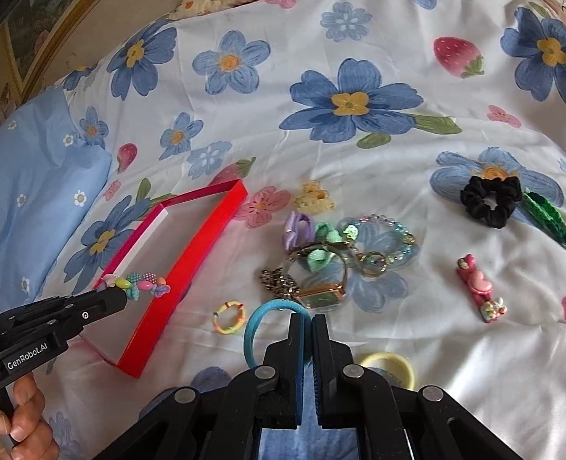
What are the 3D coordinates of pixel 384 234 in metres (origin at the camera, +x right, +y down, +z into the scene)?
(0.097, 0.003, 0.235)

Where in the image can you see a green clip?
(547, 217)

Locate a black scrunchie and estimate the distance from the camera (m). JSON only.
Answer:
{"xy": [490, 200], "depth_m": 0.202}

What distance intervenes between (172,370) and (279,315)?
0.110 meters

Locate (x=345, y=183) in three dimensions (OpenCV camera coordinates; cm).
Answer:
(7.4, -5.7, 29.9)

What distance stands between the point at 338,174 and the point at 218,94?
41.0 cm

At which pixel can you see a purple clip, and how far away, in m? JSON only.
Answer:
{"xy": [296, 226], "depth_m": 0.266}

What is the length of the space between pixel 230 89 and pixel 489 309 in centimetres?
62.1

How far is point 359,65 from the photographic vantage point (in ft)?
1.510

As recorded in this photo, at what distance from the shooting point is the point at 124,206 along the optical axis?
1.832 ft

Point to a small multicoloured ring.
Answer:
(228, 316)

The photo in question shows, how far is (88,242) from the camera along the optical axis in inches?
20.24

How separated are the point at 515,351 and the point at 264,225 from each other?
28.1 centimetres

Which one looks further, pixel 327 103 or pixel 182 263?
pixel 327 103

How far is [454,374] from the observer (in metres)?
0.115

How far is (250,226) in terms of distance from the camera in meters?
0.319

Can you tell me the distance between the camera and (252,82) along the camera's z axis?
1.701 feet

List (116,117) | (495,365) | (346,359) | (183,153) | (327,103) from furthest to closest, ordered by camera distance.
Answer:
(116,117) > (183,153) > (327,103) > (495,365) > (346,359)

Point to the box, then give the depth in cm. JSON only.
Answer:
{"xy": [198, 252], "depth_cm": 28.6}

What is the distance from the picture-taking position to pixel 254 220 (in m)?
0.328

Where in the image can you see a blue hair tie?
[256, 331]

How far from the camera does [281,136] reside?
0.474m

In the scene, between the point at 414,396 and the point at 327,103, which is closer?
the point at 414,396
